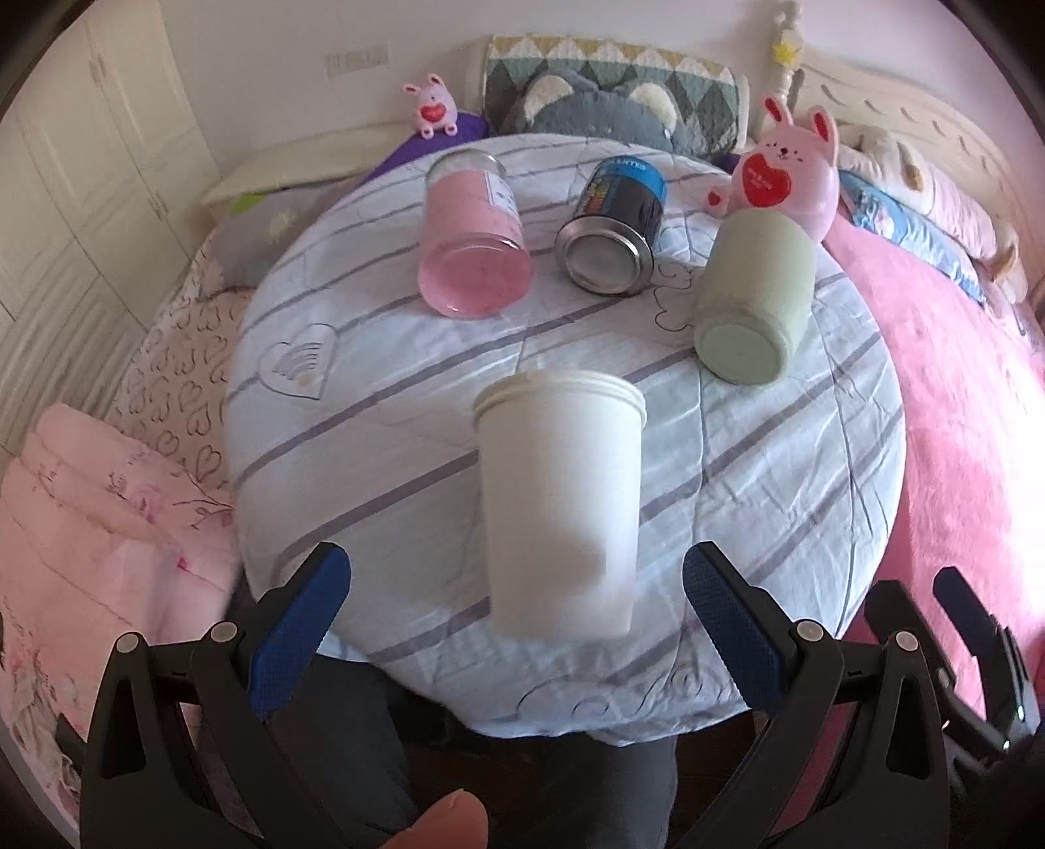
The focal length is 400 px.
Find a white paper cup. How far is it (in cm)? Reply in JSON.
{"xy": [559, 503], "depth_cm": 13.3}
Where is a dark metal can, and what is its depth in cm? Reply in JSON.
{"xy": [614, 229], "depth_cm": 21.0}
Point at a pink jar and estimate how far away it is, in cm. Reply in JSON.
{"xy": [474, 242], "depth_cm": 20.0}
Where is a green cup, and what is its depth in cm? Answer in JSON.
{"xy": [758, 301], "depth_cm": 17.2}
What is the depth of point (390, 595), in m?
0.169
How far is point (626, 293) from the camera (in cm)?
24.7
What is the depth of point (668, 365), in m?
0.224
